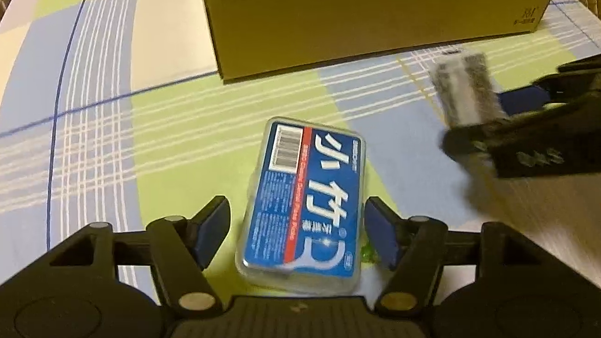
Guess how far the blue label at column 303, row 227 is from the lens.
12.8 cm
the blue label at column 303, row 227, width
4.2 cm
